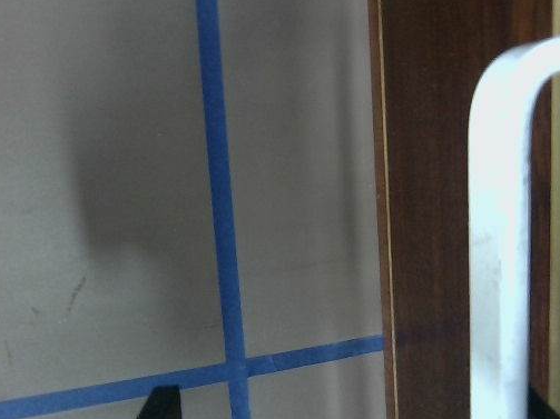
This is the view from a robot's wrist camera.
lateral correction for the white bent bar: Right 3.7 cm.
Image-frame vertical shift to point the fingers at the white bent bar: Up.
